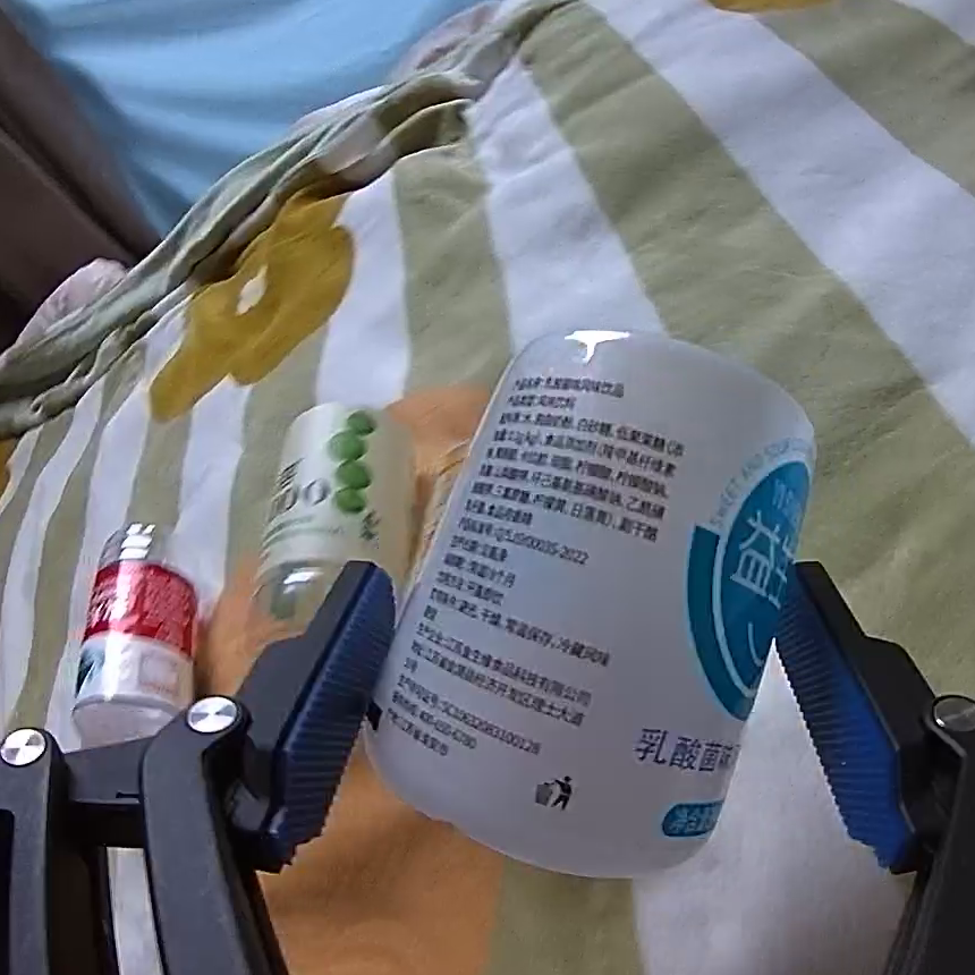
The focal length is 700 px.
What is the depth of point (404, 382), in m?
0.380
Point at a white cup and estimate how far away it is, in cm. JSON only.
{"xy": [575, 664], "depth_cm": 8.1}
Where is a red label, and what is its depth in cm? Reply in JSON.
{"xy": [140, 598], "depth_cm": 29.0}
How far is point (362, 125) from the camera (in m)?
0.561
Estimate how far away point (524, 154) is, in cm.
45.2
